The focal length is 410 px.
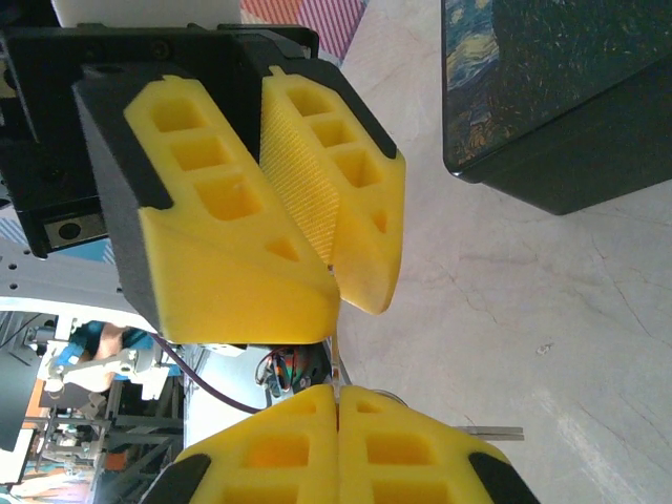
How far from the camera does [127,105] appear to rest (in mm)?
83

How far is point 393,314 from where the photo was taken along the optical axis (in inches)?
14.47

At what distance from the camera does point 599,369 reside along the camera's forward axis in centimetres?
20.7

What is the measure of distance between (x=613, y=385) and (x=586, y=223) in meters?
0.088

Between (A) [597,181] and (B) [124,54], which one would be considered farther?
(A) [597,181]

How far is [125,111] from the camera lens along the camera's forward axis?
8.2 centimetres

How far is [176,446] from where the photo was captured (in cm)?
334.7

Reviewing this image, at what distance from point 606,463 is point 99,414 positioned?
156.19 inches

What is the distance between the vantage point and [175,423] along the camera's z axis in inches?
134.68

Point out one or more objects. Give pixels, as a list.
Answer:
- key (337, 362)

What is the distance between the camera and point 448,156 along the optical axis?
0.701ft

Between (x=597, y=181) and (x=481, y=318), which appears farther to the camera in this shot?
(x=481, y=318)

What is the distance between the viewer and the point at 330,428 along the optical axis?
0.071m

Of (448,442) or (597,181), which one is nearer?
(448,442)

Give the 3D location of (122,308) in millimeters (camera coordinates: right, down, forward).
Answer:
(-204, 54, 402)

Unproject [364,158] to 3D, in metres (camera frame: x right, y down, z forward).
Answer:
(0.008, -0.024, 0.103)

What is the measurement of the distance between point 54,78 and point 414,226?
1.014ft

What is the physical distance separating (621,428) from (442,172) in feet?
0.737
